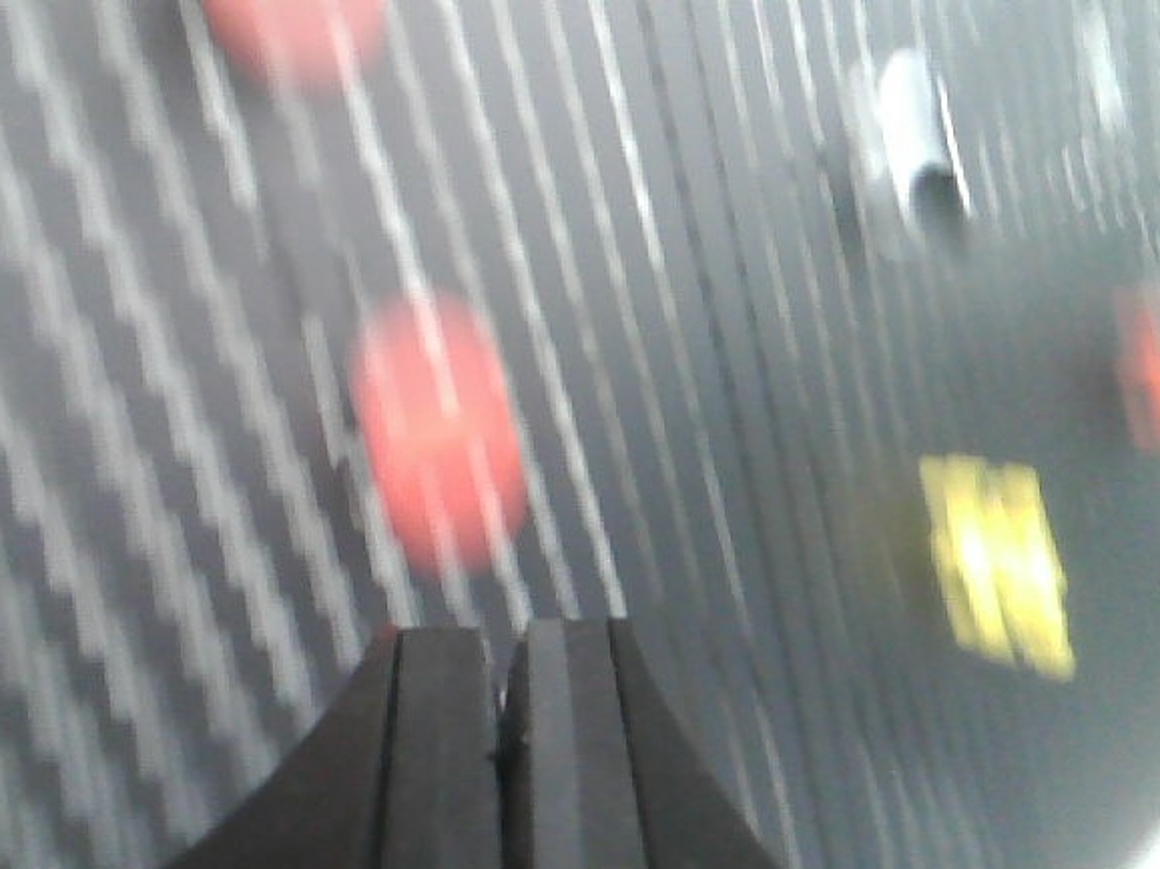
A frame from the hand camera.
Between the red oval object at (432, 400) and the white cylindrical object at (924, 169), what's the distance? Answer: ~22.1 centimeters
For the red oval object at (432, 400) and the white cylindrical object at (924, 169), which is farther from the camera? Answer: Looks like the white cylindrical object.
